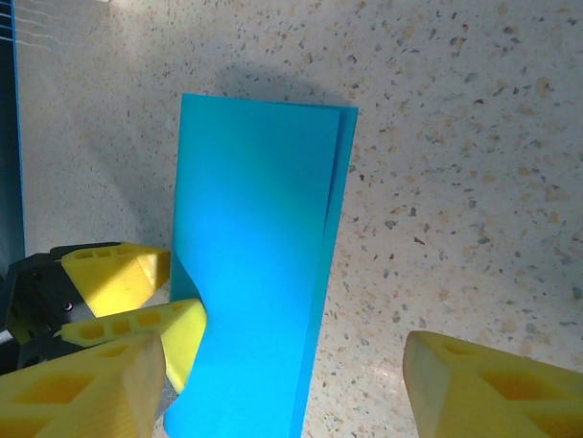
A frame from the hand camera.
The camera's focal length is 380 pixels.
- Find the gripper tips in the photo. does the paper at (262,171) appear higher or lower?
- Higher
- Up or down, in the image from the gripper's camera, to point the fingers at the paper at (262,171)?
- Up
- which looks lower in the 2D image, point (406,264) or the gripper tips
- The gripper tips
